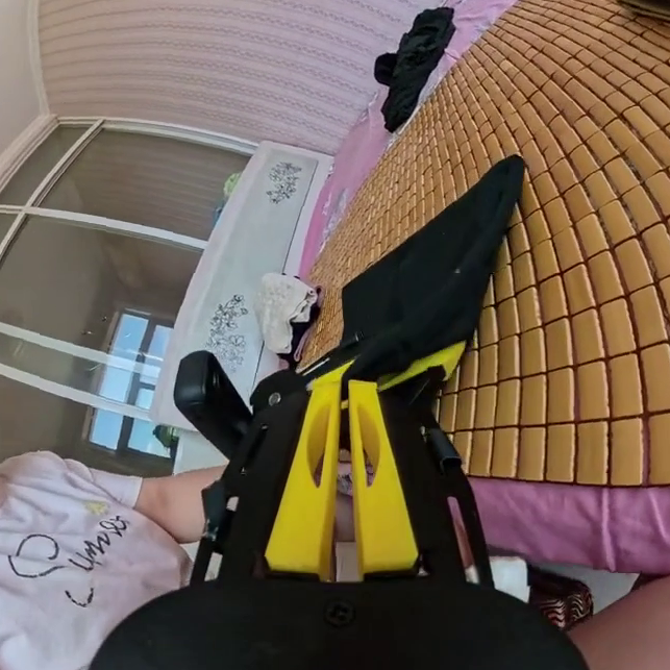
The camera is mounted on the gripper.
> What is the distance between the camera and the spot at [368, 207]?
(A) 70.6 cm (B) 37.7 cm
A
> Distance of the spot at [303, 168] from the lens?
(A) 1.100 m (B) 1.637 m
B
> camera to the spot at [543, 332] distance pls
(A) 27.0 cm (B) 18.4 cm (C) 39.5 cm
B
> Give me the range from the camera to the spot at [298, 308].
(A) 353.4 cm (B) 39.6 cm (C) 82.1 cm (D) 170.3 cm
C
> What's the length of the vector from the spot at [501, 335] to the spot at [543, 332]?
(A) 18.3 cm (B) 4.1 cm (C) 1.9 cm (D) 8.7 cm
B
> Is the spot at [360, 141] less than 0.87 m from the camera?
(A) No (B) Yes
A
